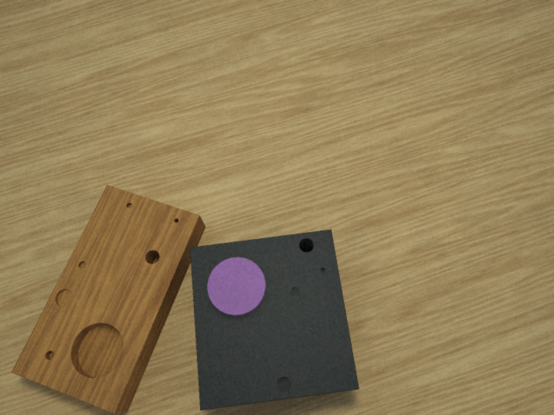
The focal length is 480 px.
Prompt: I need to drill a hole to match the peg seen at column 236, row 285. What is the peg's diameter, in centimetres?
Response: around 4.8 cm

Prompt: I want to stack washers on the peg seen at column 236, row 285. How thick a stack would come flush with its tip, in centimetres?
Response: around 0.8 cm

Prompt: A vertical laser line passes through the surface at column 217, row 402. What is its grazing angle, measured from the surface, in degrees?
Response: around 90 deg

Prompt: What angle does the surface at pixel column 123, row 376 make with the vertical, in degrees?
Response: around 90 deg

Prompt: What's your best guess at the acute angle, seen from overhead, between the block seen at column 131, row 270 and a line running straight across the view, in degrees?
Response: around 71 deg

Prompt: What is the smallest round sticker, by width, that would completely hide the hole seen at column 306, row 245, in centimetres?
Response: around 1.3 cm

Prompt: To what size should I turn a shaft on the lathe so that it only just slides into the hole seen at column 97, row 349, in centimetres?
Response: around 4.5 cm

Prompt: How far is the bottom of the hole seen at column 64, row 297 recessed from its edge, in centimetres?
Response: around 0.4 cm

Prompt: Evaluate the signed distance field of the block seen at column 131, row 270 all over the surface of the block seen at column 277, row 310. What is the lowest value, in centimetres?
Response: around 1.0 cm

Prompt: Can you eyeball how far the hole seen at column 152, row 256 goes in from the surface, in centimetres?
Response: around 2.6 cm

